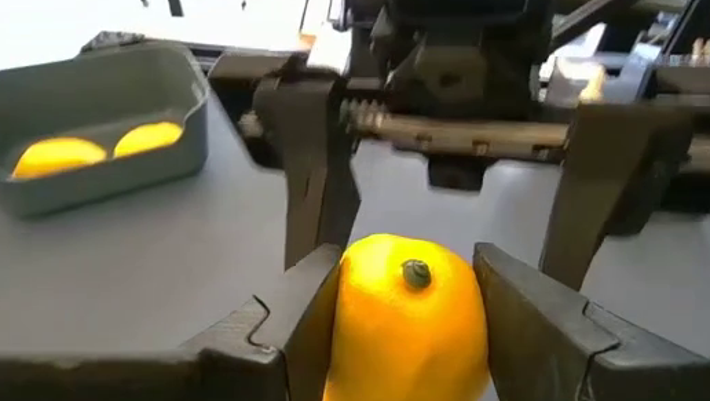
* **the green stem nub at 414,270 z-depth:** 0.09 m
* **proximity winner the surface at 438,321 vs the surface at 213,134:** The surface at 438,321
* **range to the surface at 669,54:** 0.50 m
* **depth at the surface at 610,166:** 0.12 m
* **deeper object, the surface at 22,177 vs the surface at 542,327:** The surface at 22,177
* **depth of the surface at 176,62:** 0.48 m
